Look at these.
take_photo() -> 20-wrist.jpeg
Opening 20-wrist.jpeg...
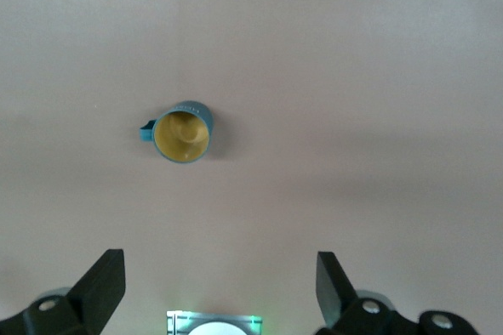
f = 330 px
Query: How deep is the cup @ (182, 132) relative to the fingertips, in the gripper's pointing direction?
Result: approx. 15.9 in
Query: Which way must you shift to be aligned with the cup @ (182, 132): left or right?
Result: left
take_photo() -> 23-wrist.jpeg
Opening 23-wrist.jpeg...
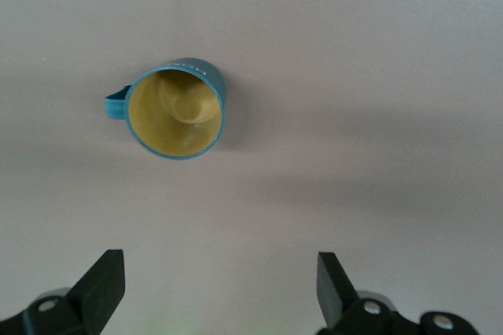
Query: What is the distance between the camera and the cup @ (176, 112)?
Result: approx. 14.3 in
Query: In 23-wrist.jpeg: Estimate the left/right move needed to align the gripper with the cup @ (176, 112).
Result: left by 2.5 in
